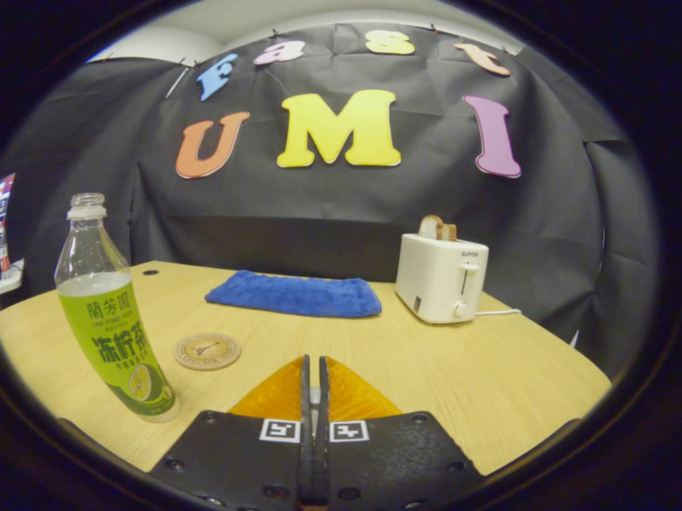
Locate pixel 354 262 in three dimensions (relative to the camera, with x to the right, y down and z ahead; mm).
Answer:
(38, 23, 606)

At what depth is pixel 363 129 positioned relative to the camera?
543 mm

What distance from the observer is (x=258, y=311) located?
0.380 m

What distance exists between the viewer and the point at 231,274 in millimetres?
586

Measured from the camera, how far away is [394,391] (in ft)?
0.645

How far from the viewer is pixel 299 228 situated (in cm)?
60.1

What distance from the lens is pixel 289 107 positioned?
1.854 ft

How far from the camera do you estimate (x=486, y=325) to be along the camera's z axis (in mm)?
351

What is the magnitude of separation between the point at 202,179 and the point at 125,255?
0.578 metres

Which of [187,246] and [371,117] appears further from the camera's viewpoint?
[187,246]

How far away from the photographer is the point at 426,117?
0.494 metres

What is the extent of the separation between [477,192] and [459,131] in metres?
0.203

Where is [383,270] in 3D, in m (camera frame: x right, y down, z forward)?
(0.117, 0.046, 0.601)

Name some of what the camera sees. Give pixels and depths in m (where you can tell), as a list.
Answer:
- coaster (208, 352): 0.224 m
- water bottle (109, 320)
- white toaster (442, 277): 0.355 m
- blue cloth (295, 296): 0.436 m

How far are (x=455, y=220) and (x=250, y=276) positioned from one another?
557 millimetres

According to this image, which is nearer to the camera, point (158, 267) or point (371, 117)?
point (371, 117)

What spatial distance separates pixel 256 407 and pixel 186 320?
31.8cm

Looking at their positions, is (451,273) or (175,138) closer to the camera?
(451,273)
